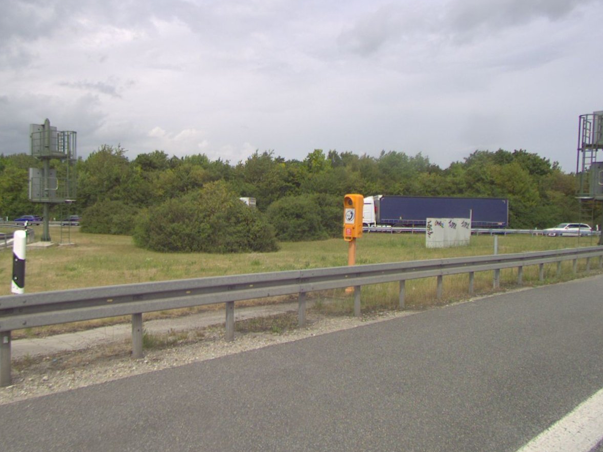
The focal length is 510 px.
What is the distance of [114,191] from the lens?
72291 millimetres

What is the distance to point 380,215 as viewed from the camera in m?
56.1

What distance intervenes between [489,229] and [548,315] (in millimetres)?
46422

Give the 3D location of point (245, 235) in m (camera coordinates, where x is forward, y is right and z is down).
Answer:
(24.78, -2.80, 0.45)

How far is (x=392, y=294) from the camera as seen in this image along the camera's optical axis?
9.92 metres

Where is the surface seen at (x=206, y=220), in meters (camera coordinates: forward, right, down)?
(24.31, -4.66, -0.23)

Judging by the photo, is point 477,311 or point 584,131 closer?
point 477,311

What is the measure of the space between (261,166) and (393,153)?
24.1 metres

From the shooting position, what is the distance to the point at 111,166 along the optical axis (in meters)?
73.7

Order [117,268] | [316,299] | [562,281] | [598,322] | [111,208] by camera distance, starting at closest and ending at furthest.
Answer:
[598,322], [316,299], [562,281], [117,268], [111,208]

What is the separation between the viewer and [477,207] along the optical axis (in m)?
57.1

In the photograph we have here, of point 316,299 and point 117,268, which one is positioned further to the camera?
point 117,268

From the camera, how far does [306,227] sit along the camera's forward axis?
38.2 m

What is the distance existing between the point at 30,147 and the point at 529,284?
23.5m

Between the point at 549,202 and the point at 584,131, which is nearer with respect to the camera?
the point at 584,131

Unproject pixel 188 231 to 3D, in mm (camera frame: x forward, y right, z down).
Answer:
(23180, -5273, 252)

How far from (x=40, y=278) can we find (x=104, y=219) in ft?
130

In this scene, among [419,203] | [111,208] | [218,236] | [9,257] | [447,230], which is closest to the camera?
[9,257]

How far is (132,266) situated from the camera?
1482 cm

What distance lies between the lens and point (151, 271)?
13.8 metres

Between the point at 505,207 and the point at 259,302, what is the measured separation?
174 ft

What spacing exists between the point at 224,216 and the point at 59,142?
9472mm

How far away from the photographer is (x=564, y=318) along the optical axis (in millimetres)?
8213
